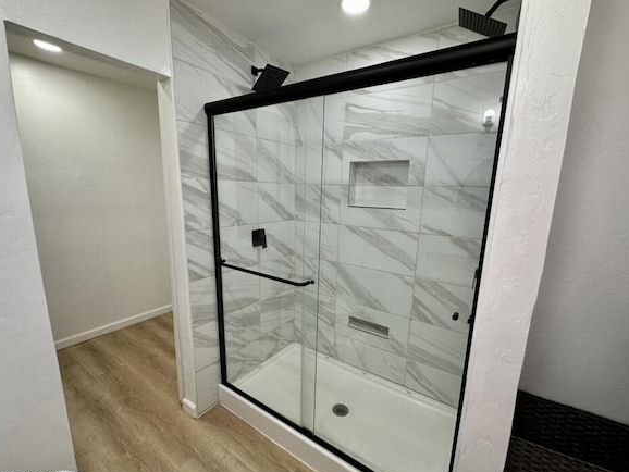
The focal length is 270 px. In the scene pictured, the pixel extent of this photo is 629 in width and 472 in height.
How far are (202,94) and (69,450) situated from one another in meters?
1.82

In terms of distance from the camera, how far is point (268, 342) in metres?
2.12

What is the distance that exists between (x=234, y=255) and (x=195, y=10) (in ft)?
4.38

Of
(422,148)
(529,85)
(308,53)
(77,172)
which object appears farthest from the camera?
(77,172)

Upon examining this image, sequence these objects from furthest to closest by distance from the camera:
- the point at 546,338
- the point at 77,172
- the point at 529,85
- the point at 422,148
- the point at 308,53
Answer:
the point at 77,172, the point at 308,53, the point at 422,148, the point at 546,338, the point at 529,85

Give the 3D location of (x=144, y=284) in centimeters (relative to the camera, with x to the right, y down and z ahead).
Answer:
(-180, 52, 285)

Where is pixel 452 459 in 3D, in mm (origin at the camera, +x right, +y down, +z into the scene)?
(510, 829, 947)

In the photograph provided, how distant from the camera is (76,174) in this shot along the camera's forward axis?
7.63 ft

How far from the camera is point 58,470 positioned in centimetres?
114

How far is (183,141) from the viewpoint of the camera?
1.45 meters

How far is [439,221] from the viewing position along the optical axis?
1.56m

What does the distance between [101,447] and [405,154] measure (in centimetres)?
242

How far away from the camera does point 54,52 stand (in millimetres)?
1941

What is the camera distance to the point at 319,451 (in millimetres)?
1331

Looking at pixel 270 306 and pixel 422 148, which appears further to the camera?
pixel 270 306

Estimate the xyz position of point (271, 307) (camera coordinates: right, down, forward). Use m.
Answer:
(-0.34, 0.57, 2.11)

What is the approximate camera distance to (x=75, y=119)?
228 centimetres

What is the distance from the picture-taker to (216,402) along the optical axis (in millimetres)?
1789

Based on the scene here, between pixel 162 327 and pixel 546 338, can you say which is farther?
pixel 162 327

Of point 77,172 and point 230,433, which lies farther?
point 77,172

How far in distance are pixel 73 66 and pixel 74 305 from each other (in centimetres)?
198

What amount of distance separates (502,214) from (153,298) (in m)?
3.28

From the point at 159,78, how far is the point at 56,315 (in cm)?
225
